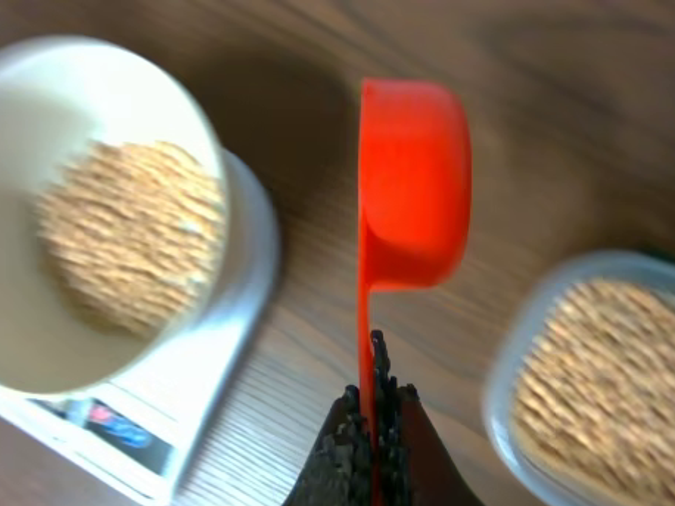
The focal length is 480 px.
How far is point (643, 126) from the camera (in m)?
0.278
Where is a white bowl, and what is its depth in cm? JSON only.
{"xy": [61, 93], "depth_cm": 24.7}
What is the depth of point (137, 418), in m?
0.293
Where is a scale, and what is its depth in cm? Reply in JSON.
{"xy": [123, 428], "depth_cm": 29.6}
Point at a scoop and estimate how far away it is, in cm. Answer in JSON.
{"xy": [414, 185], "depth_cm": 10.8}
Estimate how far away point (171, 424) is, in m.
0.289
